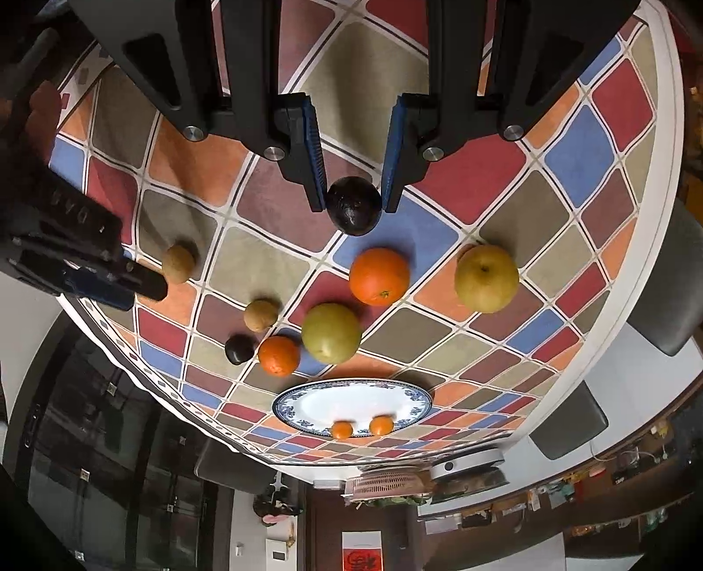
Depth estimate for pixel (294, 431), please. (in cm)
42.2 cm.

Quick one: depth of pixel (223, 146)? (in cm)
I'd say 13.7 cm.

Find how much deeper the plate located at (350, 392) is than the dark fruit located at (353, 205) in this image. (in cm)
The plate located at (350, 392) sits 19.8 cm further back.

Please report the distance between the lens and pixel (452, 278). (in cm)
The depth is 20.5 cm.

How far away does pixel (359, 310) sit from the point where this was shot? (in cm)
Around 22.4 cm.

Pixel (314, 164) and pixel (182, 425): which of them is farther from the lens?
pixel (182, 425)

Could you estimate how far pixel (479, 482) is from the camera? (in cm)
That's 53.7 cm.

